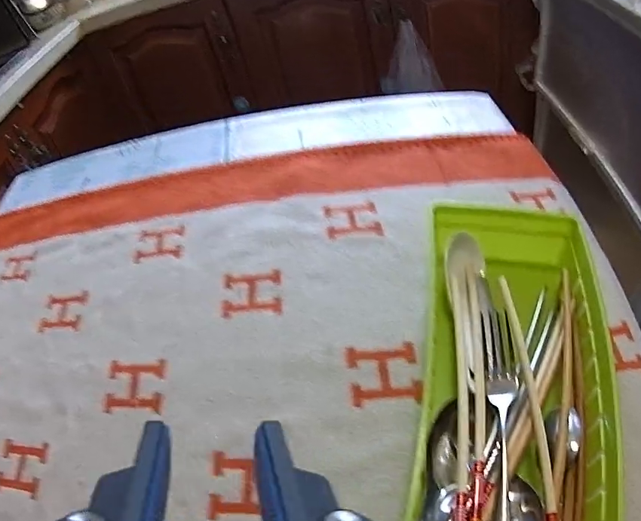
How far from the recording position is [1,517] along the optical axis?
0.746 feet

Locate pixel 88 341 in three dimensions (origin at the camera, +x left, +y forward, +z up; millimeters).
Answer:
(186, 334, -64)

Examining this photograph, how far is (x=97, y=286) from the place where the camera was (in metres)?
0.377

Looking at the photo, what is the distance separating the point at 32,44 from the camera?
0.837m

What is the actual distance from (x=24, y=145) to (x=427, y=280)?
2.437ft

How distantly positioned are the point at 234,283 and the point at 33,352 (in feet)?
0.611

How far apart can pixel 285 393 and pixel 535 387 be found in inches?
6.20

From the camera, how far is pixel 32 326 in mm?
354

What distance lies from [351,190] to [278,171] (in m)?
0.081

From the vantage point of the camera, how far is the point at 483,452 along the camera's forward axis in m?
0.227

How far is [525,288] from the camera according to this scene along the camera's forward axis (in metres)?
0.322

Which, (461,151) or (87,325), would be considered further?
(461,151)

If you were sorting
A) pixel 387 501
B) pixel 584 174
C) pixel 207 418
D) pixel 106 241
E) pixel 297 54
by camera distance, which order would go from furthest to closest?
1. pixel 297 54
2. pixel 584 174
3. pixel 106 241
4. pixel 207 418
5. pixel 387 501

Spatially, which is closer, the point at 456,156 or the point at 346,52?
the point at 456,156

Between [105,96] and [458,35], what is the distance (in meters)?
0.880

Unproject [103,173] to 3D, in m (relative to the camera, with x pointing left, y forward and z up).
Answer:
(0.264, 0.522, 0.115)

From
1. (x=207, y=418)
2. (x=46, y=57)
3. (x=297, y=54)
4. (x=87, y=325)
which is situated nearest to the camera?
(x=207, y=418)

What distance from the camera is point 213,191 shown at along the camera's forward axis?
450 millimetres

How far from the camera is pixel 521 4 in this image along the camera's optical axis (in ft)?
3.007

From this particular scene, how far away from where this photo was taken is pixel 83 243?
42.5 cm

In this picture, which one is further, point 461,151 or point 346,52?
point 346,52

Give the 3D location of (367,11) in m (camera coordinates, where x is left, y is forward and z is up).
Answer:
(-0.136, 0.949, 0.567)

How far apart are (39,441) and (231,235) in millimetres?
235
